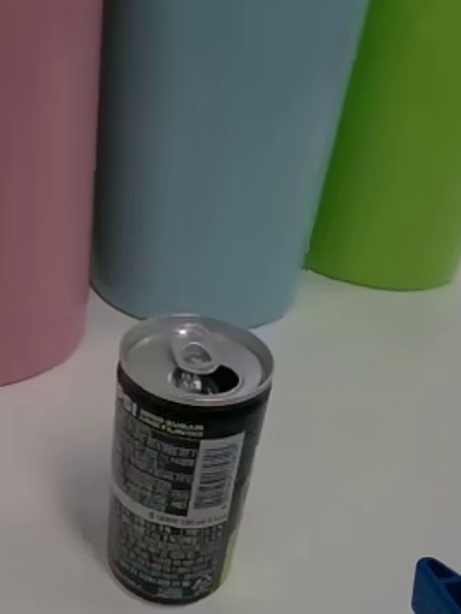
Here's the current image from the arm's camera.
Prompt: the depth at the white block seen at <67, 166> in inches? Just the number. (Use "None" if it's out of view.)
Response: None

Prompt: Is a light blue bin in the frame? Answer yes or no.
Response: Yes.

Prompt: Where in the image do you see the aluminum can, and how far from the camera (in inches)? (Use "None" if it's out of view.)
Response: <188, 460>, 8.5 inches

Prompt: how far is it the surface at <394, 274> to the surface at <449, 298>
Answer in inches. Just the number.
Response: 2.0

